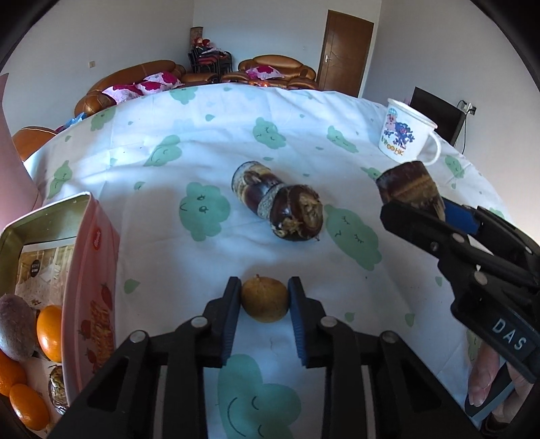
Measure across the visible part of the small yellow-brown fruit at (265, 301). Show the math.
Physical span ~ 2.6 cm
Edge pixels: (265, 276), (265, 323)
Apparent span = 323 - 276 = 47 px
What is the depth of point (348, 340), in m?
0.065
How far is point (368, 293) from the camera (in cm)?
13.2
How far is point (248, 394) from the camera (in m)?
0.085
